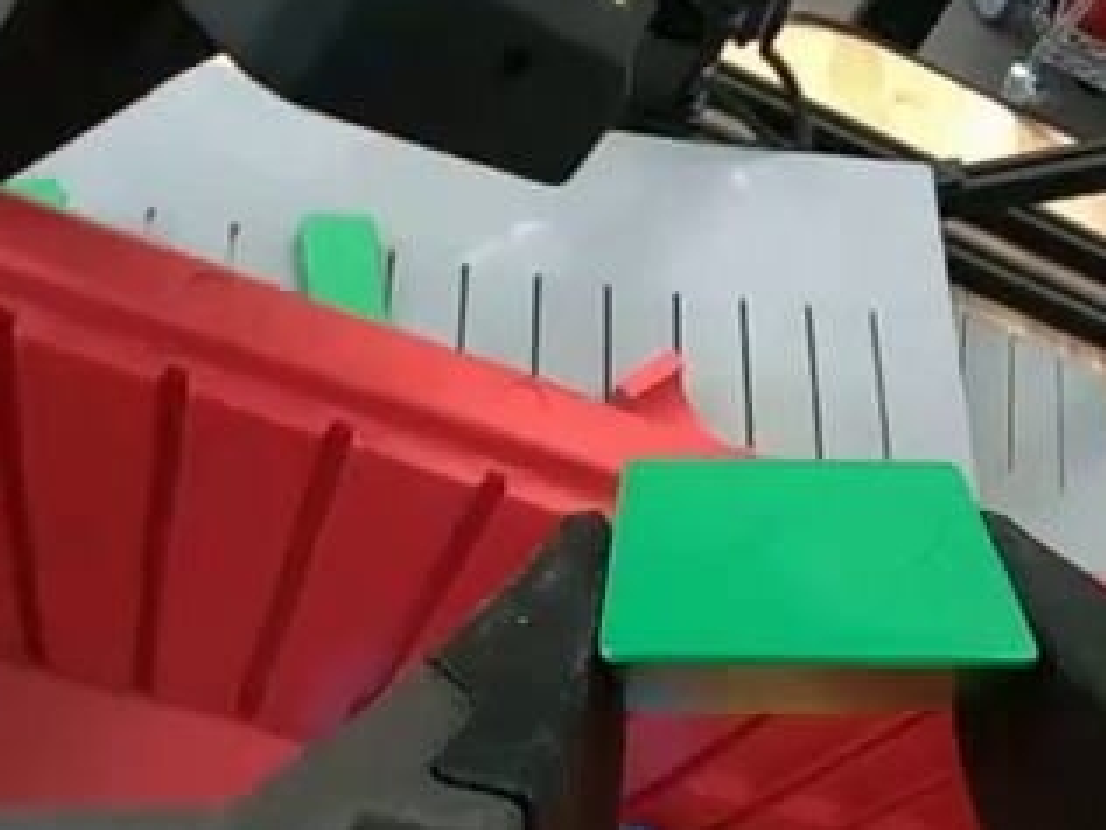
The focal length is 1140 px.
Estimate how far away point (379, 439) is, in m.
0.224
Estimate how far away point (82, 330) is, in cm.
21.2
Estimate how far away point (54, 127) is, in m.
0.201
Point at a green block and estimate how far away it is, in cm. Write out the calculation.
Pixel: (806, 593)
Edge pixels: (607, 584), (1009, 584)
Size in the image = 1009 - 607 = 402 px
Actual size ≈ 3.1 cm
Depth = focal length × actual size / size in the image = 1140 × 3.1 / 402 = 8.8 cm
